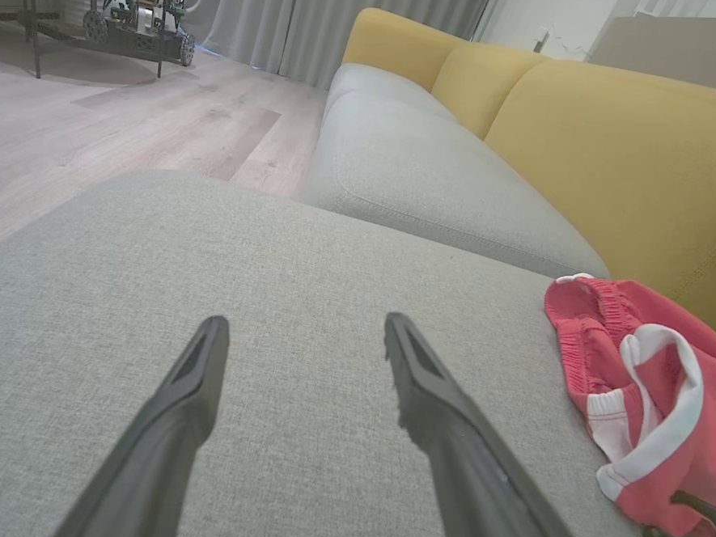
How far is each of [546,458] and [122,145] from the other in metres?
1.502

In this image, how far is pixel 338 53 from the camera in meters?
3.542

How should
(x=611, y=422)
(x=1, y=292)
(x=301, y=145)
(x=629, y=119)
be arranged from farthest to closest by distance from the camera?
(x=301, y=145), (x=629, y=119), (x=611, y=422), (x=1, y=292)

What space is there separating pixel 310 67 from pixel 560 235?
11.120 ft

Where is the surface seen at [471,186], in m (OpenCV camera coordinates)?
(0.212, -0.155, 0.796)

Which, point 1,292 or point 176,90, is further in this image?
point 176,90

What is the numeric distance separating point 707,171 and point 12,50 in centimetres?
264.6

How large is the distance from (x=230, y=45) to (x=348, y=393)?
3992mm

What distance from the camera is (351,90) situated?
1629 mm

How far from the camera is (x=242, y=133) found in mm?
1821

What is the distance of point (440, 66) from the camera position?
8.869ft

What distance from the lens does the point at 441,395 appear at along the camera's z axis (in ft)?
0.257

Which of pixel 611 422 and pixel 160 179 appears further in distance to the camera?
pixel 160 179

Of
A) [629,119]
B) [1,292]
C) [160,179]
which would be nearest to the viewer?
[1,292]

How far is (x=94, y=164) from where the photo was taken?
1124mm

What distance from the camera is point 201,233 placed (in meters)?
0.331

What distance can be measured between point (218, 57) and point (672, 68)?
3.171 meters

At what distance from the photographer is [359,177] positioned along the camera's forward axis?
70.3cm

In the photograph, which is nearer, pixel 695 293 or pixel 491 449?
pixel 491 449

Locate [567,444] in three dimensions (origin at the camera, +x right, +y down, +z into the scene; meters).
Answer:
(0.133, 0.113, 0.262)

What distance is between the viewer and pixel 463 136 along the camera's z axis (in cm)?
127.7

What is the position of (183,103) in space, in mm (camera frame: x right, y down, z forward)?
(-871, -831, 1917)

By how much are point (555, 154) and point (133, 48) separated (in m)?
2.493
